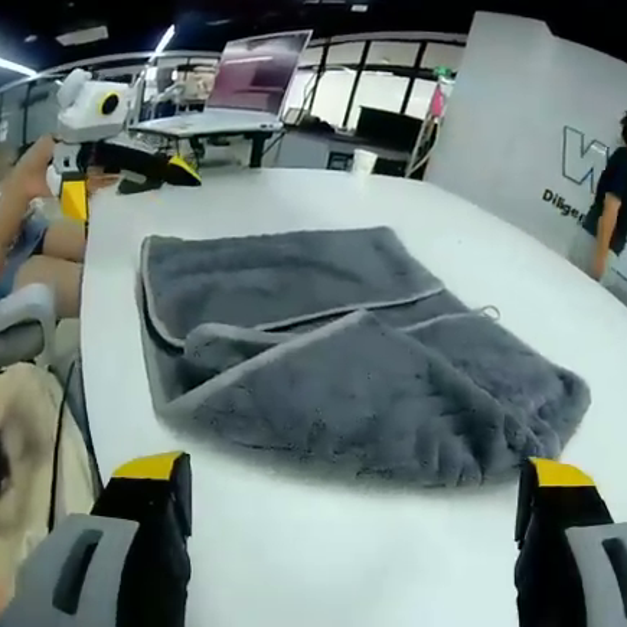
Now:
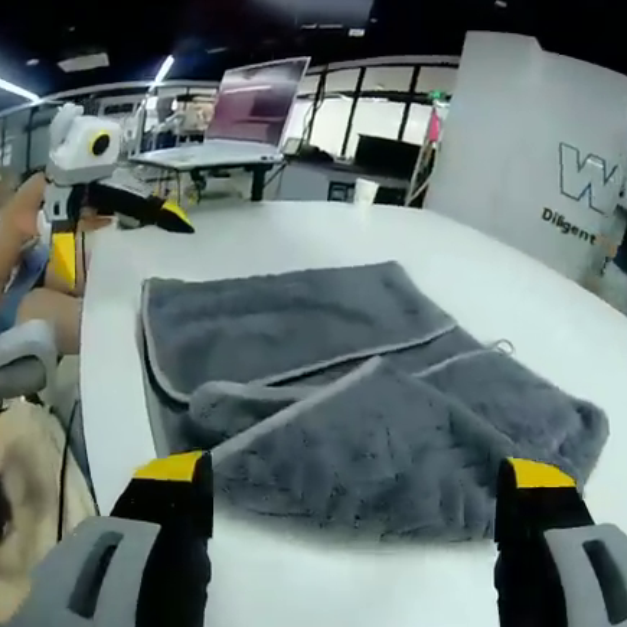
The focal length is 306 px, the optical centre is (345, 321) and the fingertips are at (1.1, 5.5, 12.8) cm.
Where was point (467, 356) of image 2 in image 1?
[452, 317]
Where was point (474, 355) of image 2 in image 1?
[460, 317]
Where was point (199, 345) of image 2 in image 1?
[195, 299]
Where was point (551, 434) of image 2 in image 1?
[529, 395]
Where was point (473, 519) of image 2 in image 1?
[448, 466]
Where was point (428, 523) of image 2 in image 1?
[404, 465]
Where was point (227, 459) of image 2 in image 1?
[216, 393]
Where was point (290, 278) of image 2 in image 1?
[284, 239]
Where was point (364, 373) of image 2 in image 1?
[349, 323]
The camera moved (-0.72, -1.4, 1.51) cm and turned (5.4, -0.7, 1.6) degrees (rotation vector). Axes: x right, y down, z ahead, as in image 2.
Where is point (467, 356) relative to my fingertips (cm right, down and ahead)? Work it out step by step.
Match in image 1: (452, 317)
Lens distortion: too large to triangulate
Depth: about 29.7 cm
Right of the camera: about 12.6 cm
Down from the camera: about 3.7 cm
From the fingertips = (right, down, depth) - fingertips = (12.6, 3.7, 29.7) - (1.1, 5.5, 12.8) = (11.5, -1.8, 16.9) cm
Would closing now pinch that exact spot? no
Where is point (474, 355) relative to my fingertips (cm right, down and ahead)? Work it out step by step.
Match in image 1: (460, 317)
Lens distortion: too large to triangulate
Depth: about 30.2 cm
Right of the camera: about 13.7 cm
Down from the camera: about 3.6 cm
From the fingertips = (right, down, depth) - fingertips = (13.7, 3.6, 30.2) - (1.1, 5.5, 12.8) = (12.6, -1.9, 17.4) cm
Would closing now pinch that exact spot? no
